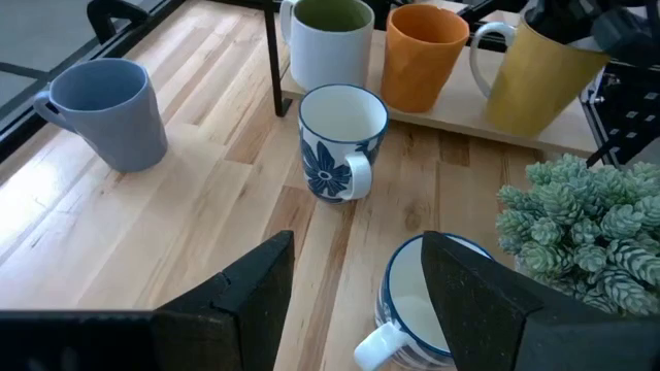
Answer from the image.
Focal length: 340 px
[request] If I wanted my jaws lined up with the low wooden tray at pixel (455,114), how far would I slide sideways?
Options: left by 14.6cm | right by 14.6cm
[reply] right by 14.6cm
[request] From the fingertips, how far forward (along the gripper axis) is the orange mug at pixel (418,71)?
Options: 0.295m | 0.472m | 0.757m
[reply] 0.295m
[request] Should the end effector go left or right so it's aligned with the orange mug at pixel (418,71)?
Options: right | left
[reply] right
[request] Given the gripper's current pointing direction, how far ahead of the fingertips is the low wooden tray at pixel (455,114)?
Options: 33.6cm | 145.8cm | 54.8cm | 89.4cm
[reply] 33.6cm
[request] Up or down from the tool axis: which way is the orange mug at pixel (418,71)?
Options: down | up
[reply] up
